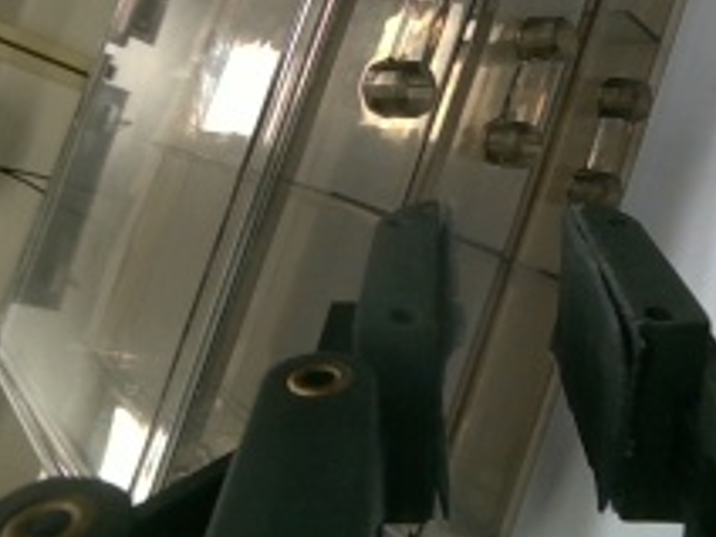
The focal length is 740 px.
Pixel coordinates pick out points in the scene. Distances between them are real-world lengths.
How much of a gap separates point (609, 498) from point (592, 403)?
0.010 m

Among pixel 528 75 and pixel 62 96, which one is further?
pixel 62 96

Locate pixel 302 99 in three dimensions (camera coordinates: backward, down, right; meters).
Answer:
(-0.138, -0.032, -0.010)

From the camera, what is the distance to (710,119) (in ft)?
0.586

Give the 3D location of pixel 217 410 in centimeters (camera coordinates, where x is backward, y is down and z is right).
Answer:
(-13.4, 2.5, -2.4)

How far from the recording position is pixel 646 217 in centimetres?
18.7

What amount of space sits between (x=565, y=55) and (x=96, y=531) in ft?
0.481

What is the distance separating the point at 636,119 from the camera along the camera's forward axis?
19.0 cm

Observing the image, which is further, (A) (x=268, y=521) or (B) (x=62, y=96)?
(B) (x=62, y=96)

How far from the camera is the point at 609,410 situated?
0.253 feet

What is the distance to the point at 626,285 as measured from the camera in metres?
0.079

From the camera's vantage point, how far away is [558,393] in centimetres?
19.6

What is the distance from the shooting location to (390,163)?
0.494 feet

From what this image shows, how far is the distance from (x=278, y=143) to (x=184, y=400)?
49mm

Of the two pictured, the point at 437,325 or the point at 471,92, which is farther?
the point at 471,92

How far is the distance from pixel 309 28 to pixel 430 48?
0.99 inches

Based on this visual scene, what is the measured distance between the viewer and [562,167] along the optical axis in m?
0.178

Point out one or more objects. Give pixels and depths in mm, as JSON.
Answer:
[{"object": "stacked drawer handles", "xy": [400, 86], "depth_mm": 141}]
